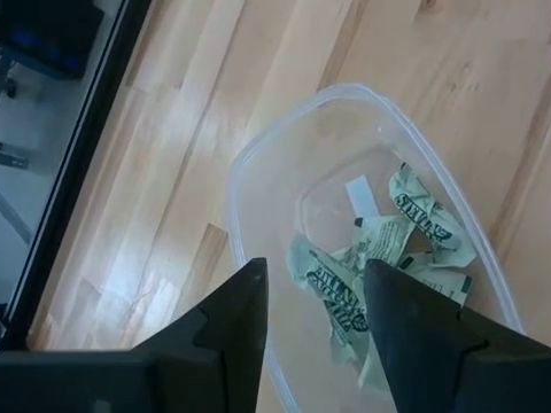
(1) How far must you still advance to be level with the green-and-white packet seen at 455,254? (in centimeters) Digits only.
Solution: 3.7
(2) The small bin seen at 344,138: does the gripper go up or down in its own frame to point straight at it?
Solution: up
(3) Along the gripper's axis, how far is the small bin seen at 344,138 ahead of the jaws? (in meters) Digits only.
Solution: 0.111
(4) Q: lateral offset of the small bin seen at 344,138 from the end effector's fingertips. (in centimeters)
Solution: 2.4 to the right
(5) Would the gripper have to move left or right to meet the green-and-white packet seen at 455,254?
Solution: right
